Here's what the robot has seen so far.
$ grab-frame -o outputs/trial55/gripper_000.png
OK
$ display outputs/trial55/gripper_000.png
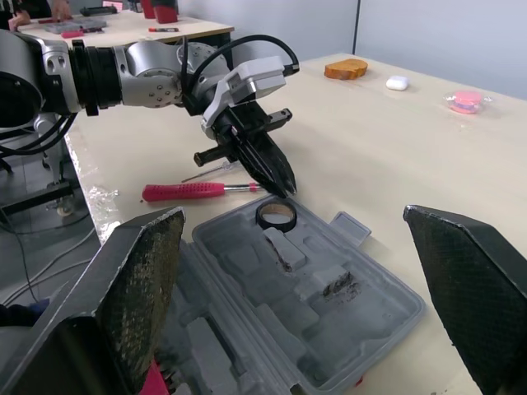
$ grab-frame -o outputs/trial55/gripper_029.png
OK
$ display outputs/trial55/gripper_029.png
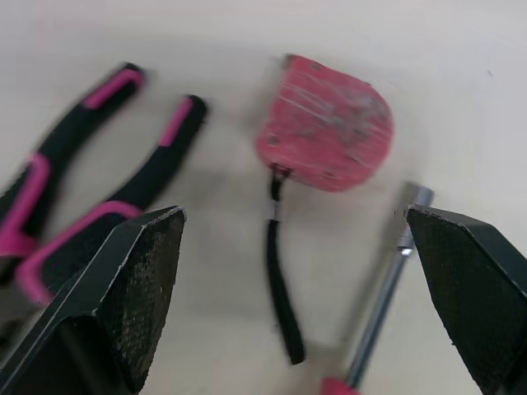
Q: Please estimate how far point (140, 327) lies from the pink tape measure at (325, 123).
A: about 117mm
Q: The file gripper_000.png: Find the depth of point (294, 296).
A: about 276mm
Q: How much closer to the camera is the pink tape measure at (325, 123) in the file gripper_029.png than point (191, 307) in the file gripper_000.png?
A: 116mm
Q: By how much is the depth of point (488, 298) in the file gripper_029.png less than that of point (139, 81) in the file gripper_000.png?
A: 261mm
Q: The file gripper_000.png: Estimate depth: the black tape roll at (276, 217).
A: about 354mm
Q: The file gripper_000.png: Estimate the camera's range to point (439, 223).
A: about 83mm
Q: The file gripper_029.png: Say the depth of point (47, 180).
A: about 132mm
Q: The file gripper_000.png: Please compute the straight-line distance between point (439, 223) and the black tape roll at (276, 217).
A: about 274mm
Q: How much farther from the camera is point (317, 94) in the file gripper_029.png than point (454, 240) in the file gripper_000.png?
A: 79mm
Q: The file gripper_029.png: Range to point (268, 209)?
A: about 145mm
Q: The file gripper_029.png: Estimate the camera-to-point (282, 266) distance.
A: about 137mm
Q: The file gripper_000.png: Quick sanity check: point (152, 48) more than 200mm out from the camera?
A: yes
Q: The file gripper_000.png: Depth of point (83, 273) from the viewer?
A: about 62mm
